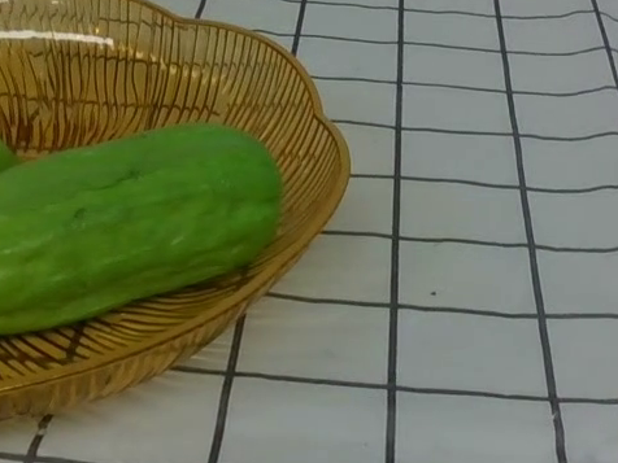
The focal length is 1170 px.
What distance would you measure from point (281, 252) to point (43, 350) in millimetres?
77

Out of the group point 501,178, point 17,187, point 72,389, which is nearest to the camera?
point 72,389

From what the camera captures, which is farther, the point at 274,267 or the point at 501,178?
the point at 501,178

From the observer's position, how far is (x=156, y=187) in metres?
0.348

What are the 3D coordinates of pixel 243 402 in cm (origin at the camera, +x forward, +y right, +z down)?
(34.2, -1.9, 5.0)

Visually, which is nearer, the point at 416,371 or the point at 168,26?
the point at 416,371

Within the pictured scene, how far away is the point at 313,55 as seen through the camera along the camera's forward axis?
53.6 centimetres

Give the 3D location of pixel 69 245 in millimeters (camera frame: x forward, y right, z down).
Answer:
(335, -67, 4)

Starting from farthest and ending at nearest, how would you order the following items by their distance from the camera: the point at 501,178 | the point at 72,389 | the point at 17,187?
the point at 501,178, the point at 17,187, the point at 72,389

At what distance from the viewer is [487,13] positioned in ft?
1.908

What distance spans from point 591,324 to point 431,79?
0.177 meters

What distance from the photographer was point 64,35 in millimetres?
470

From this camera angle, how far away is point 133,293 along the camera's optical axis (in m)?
0.356

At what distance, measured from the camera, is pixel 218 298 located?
0.367m

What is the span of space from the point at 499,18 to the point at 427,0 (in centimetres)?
3.9

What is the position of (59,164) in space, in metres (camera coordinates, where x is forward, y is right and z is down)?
(0.360, -0.075, -0.020)

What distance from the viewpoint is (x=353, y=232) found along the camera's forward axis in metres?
0.417

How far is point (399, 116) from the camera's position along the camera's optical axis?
0.492 meters

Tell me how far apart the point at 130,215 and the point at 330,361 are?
75mm

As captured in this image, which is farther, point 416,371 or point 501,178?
point 501,178

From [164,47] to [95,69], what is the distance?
0.029 m

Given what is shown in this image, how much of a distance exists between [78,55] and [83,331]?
5.90 inches

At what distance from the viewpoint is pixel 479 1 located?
1.948 feet
